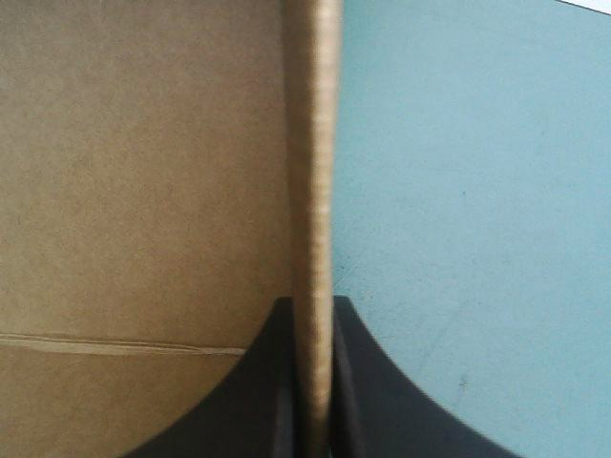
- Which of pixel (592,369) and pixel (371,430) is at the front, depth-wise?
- pixel (371,430)
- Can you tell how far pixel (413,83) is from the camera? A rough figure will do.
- 42 centimeters
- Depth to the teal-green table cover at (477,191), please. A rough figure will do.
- 39 centimeters
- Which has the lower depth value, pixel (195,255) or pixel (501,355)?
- pixel (195,255)
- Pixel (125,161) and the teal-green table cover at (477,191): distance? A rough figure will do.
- 31 centimeters
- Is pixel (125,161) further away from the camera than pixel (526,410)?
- no
